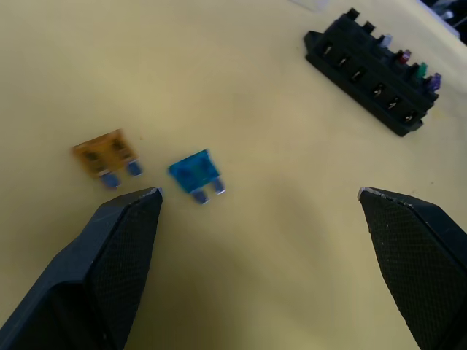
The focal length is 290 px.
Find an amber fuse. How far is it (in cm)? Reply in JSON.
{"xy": [106, 155], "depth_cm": 9.9}
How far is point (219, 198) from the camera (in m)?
0.114
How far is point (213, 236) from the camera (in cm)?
10.5
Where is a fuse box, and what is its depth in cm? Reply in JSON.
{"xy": [372, 69], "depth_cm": 19.9}
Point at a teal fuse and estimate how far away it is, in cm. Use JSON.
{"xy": [195, 172], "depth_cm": 11.0}
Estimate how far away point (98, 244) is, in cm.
6.2
